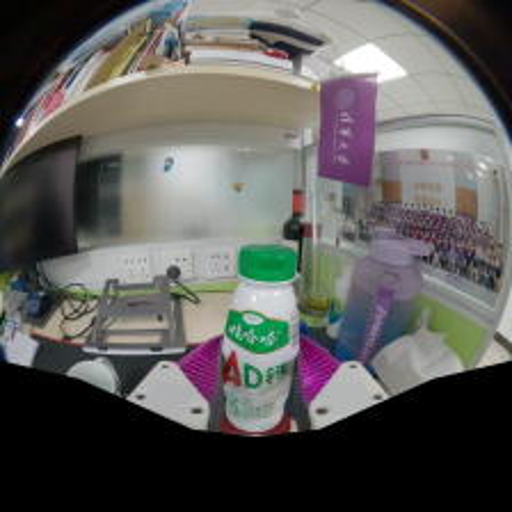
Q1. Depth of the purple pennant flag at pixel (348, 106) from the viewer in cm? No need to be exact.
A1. 22 centimeters

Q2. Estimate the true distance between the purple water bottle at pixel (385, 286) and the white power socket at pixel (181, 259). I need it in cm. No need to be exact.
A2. 46 centimeters

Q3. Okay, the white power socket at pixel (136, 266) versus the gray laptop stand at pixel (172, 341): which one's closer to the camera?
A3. the gray laptop stand

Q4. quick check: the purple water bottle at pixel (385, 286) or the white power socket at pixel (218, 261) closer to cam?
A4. the purple water bottle

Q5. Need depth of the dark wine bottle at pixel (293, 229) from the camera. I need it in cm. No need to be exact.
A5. 52 centimeters

